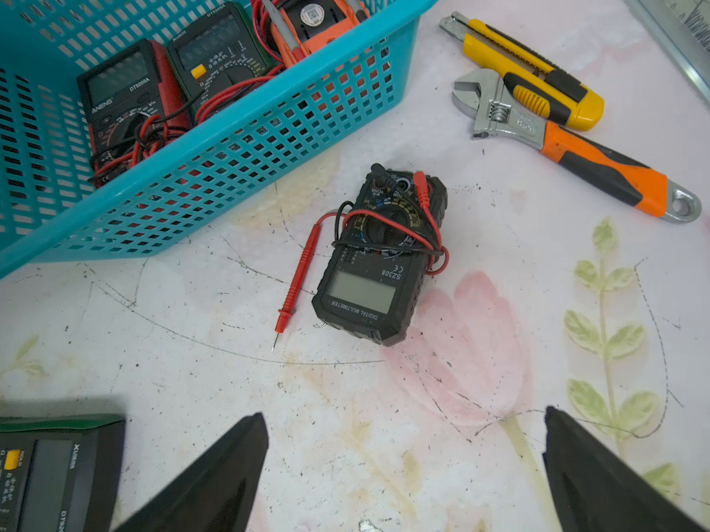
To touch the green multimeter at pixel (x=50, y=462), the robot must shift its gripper 0.266 meters left, 0.141 meters down and 0.074 meters forward.
